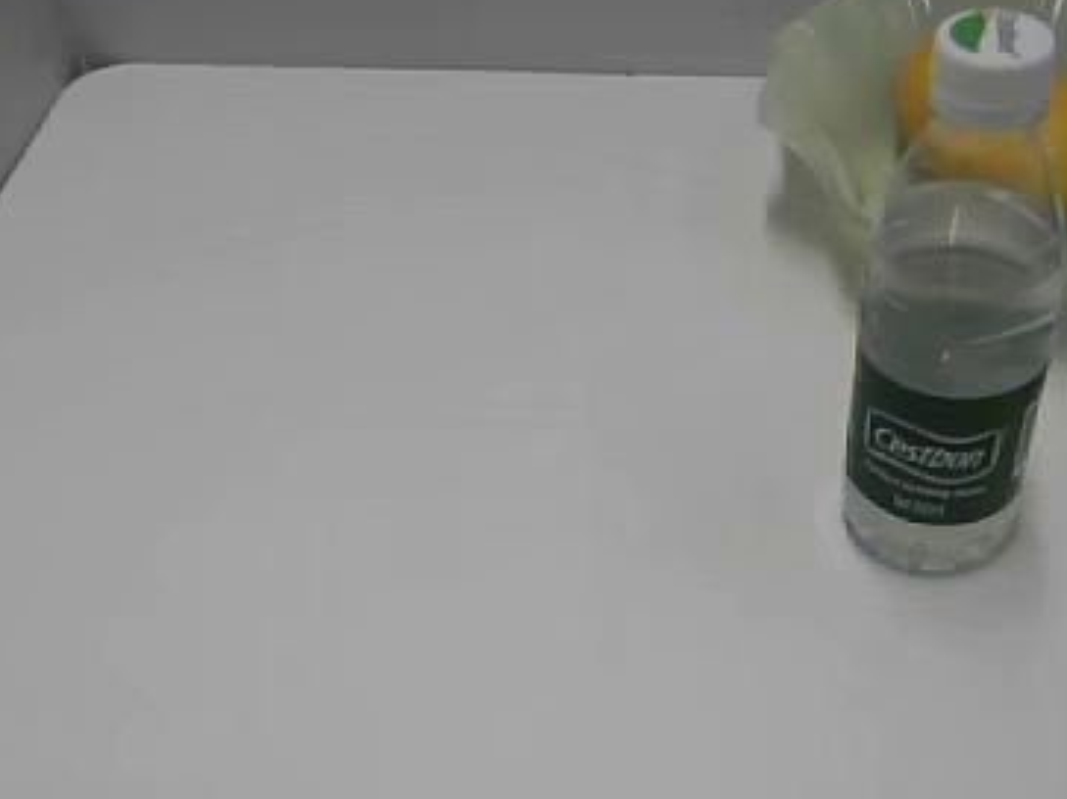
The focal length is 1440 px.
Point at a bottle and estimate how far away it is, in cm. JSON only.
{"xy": [959, 318], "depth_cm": 40.5}
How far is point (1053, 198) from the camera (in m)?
0.403
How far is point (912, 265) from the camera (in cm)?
40.3
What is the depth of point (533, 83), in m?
0.680
